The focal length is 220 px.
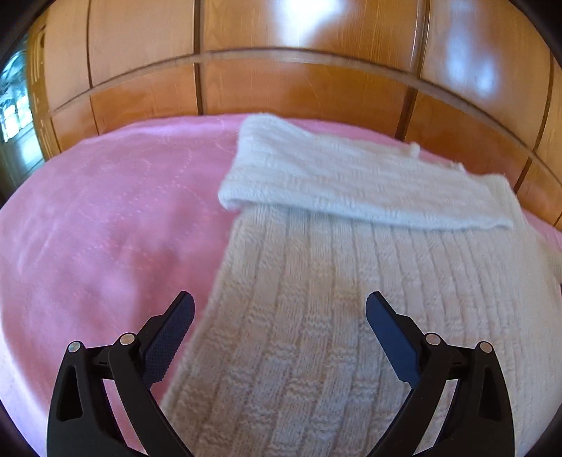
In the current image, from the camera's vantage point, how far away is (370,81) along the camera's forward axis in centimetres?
28.8

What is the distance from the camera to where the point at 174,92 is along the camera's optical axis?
13.92 inches

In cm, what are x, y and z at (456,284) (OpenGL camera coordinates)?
(13.3, -4.1, -12.0)

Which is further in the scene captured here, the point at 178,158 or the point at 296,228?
the point at 178,158

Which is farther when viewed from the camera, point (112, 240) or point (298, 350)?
point (112, 240)

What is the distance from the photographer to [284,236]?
150mm

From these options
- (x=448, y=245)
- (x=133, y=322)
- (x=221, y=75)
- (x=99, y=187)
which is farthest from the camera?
(x=221, y=75)

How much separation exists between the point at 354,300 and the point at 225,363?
0.082 m

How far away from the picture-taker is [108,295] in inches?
4.51

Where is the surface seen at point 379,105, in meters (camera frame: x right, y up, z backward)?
(0.176, 0.221, -0.314)

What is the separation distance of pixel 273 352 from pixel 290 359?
0.40 inches

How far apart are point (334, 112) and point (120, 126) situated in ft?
1.729

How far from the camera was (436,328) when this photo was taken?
0.099 meters

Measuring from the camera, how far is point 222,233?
16.1 cm

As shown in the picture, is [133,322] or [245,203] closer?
[133,322]

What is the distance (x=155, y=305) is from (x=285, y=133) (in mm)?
183

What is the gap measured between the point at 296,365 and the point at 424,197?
0.181 meters

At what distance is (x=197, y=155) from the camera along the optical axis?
237 millimetres

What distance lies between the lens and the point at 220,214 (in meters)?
0.174

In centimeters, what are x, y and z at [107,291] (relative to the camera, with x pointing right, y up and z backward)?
(-12.7, -4.5, -11.6)

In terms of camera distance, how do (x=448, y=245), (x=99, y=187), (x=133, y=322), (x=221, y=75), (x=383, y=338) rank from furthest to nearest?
(x=221, y=75) → (x=99, y=187) → (x=448, y=245) → (x=133, y=322) → (x=383, y=338)

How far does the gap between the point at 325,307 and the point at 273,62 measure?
0.384 metres

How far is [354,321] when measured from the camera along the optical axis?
0.367ft
